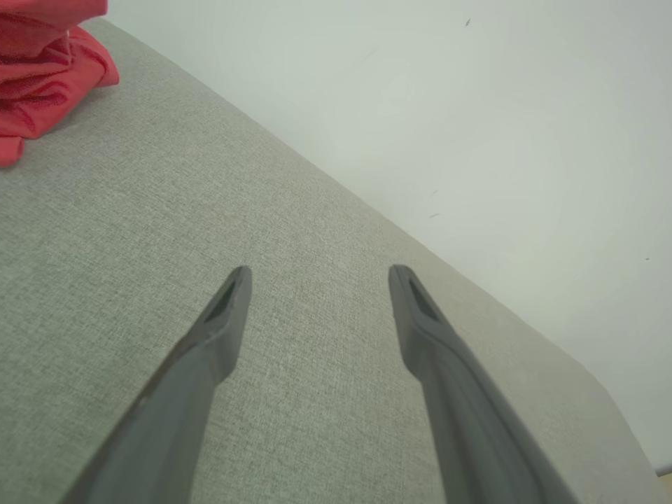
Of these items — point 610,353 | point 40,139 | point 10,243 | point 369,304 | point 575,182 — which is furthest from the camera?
point 610,353

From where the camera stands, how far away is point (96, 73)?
0.738ft

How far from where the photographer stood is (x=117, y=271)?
0.567 feet

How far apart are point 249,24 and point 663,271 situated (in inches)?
35.68

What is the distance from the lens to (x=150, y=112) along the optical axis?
28.8 centimetres

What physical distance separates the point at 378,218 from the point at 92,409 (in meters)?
0.38

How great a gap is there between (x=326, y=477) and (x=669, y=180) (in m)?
0.77

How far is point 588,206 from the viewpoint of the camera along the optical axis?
0.64 m

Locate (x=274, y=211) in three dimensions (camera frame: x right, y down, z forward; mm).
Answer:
(-52, -34, 292)

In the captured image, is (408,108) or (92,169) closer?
(92,169)

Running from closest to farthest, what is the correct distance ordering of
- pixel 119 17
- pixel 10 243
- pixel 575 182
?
pixel 10 243 → pixel 119 17 → pixel 575 182

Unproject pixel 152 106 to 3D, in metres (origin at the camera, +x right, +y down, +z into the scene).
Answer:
(-0.163, -0.130, 0.296)

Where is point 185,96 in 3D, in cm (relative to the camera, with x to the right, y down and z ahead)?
(-15.6, -16.1, 34.8)

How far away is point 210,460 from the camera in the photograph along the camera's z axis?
147 mm

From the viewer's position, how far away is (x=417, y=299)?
3.70 inches

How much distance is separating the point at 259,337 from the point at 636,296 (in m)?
0.87

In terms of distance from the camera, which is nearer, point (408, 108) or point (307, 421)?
point (307, 421)

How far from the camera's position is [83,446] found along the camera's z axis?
12.3 cm

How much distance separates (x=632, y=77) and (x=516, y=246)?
0.32 metres

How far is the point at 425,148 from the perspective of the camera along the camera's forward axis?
1.969 feet

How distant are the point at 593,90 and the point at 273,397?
65.3 cm

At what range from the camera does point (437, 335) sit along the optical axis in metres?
0.08
